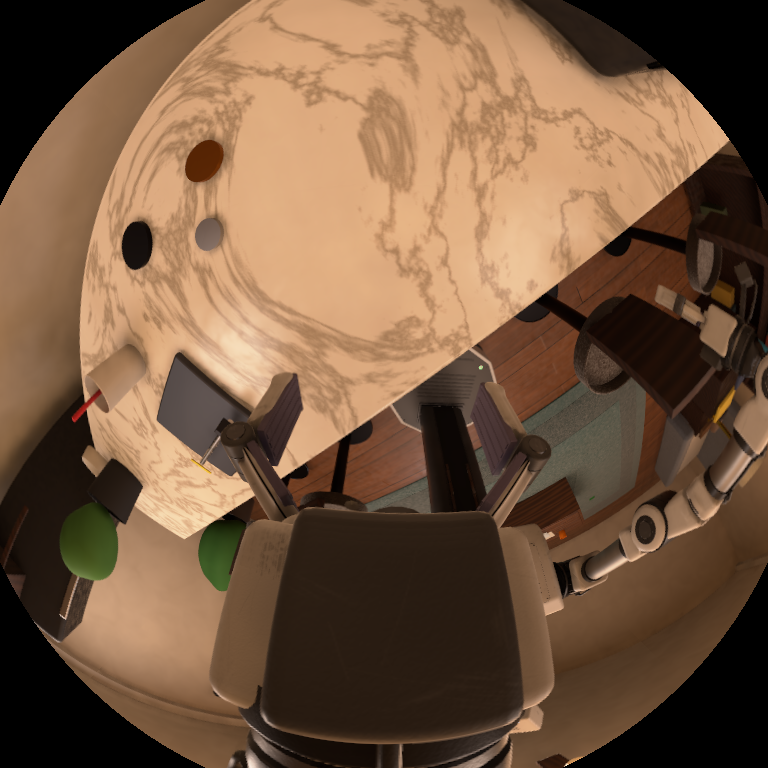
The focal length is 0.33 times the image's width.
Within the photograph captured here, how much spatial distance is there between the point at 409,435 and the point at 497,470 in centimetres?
170.4

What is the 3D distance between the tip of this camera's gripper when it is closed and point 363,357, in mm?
209

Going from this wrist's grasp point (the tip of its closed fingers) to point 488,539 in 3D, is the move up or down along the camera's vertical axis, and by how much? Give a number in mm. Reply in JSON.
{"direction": "down", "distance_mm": 16}

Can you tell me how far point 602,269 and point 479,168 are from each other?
153.6 centimetres

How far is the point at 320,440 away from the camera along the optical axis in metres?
0.433

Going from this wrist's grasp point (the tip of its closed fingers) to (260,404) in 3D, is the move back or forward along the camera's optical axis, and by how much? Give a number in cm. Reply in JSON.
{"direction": "back", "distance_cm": 3.0}

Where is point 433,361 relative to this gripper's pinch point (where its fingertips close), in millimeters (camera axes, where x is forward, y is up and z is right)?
(204, 36, 65)

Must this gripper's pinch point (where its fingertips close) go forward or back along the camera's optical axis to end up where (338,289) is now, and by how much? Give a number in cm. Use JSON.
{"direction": "forward", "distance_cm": 15.0}

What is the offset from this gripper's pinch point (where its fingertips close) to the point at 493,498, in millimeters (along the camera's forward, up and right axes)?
(-64, -31, 33)

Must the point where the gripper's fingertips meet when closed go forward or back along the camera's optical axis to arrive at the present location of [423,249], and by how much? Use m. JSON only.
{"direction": "forward", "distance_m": 0.122}

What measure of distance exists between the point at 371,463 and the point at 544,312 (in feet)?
5.333

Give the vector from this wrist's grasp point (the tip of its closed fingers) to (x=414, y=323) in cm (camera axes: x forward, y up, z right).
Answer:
(17.4, 8.1, 3.6)

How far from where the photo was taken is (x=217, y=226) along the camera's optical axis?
0.224m

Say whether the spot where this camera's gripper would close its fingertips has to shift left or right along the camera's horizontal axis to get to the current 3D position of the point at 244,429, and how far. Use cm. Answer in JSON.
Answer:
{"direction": "left", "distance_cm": 5.8}

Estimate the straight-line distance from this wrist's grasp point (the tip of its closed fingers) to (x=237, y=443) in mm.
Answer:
80

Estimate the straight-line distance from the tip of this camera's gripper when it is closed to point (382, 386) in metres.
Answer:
0.229

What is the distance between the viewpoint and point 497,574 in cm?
2.5

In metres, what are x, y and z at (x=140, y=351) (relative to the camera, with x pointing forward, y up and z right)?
(0.329, 0.063, -0.469)

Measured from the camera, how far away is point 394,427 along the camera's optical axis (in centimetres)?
172.8

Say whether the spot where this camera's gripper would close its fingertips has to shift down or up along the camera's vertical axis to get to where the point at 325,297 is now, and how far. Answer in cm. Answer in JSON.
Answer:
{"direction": "up", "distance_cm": 11.1}
